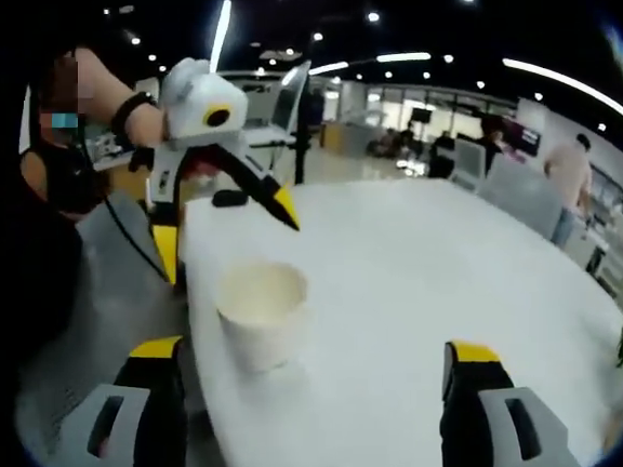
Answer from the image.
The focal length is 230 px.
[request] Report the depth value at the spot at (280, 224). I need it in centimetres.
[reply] 48.6 cm, roughly.
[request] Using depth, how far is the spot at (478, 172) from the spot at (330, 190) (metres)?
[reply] Estimated: 1.832 m.
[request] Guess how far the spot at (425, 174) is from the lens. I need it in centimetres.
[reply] The spot at (425, 174) sits about 408.1 cm away.
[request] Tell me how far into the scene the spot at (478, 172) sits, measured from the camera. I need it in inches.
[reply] About 65.6 in from the camera.
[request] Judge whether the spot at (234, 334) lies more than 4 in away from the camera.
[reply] yes
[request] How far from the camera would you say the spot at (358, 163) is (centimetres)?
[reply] Somewhere near 444.7 cm.
